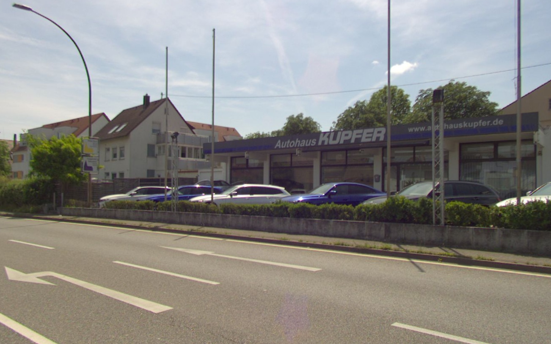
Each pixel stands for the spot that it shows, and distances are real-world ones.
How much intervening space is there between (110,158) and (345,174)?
27833 mm

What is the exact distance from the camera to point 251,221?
13.3 m

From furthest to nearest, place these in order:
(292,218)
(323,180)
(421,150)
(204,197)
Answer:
(323,180) > (421,150) > (204,197) > (292,218)

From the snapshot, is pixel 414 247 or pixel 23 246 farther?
pixel 23 246

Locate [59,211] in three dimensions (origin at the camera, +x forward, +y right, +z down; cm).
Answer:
(2220, -1161, 207)

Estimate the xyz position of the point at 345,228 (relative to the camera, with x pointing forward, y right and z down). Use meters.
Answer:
(11.15, 1.82, 1.44)

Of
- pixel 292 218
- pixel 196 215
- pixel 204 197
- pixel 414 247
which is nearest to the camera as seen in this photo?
pixel 414 247

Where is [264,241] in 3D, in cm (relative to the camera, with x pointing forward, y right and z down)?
(1113, -29, 180)

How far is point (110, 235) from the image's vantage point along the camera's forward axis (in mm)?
13422

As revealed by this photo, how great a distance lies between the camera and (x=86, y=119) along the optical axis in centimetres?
6790

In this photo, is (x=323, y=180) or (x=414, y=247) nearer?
(x=414, y=247)

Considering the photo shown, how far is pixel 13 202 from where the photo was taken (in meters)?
26.8

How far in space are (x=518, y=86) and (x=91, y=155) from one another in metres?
19.0

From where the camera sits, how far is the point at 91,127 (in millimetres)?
63988

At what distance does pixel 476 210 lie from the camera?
31.0 ft

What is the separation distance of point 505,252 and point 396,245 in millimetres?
2155

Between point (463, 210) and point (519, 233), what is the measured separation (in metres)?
1.26

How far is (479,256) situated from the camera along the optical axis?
8.12 m

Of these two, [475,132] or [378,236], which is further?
[475,132]

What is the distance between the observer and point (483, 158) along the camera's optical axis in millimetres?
20861

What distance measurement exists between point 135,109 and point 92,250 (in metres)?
46.6

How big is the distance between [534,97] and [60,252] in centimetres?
5194

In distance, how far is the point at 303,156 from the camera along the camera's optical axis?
25009mm
